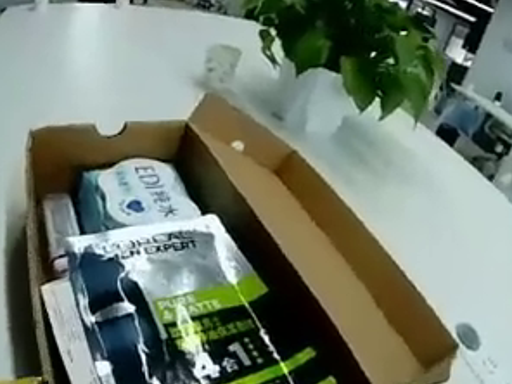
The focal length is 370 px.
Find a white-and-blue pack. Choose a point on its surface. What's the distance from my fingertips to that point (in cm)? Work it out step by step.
Where the fingertips would meet: at (248, 368), depth ≈ 12.8 cm
White-and-blue pack: at (137, 191), depth ≈ 29.2 cm
Forward = object depth - fingertip depth = 29.2 - 12.8 = 16.4 cm
Right of the fingertips ≈ -7.7 cm
Down from the fingertips ≈ -7.8 cm
Straight-line distance = √(forward² + right² + down²) = √(16.4² + (-7.7)² + (-7.8)²) = 19.7 cm
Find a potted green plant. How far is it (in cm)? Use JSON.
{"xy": [348, 33], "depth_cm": 47.5}
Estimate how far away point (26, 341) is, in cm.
23.0
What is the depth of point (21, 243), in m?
0.30
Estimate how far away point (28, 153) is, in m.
0.26
